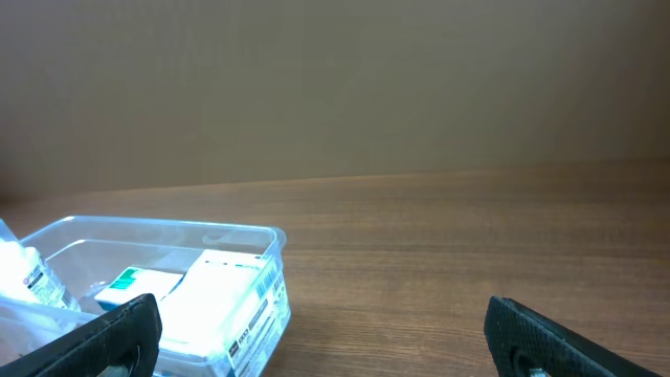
How far is the container at pixel 89,245 displaced sideways from the gripper fingers?
A: left by 29.9 centimetres
B: right by 29.9 centimetres
-> A: left by 29.9 centimetres
Quick one: depth of the container at pixel 89,245?
A: 41.2 centimetres
B: 63.8 centimetres
-> A: 41.2 centimetres
